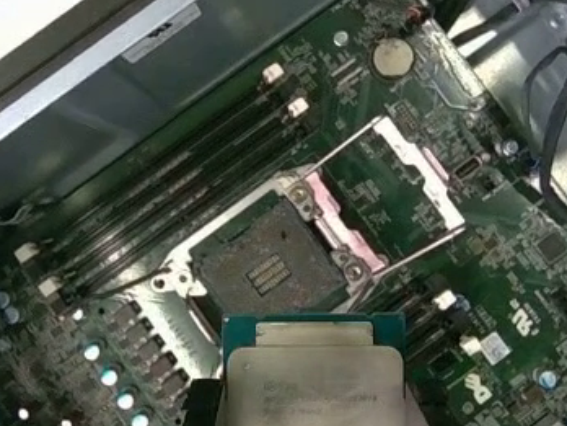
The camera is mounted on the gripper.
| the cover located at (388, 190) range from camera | 32 centimeters |
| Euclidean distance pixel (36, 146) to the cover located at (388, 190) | 17 centimeters |
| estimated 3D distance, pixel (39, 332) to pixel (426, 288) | 19 centimeters |
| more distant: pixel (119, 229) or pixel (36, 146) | pixel (119, 229) |
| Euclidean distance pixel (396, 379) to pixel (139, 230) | 19 centimeters |
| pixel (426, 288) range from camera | 31 centimeters |
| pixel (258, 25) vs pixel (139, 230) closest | pixel (258, 25) |
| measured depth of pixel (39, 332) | 33 centimeters |
